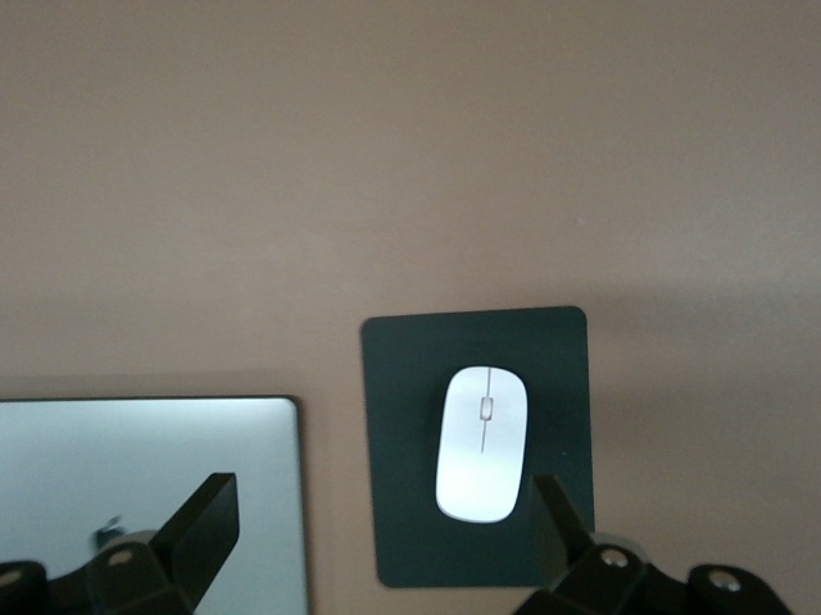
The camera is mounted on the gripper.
How long is a straight line from the fingertips to the mouse?
193 millimetres
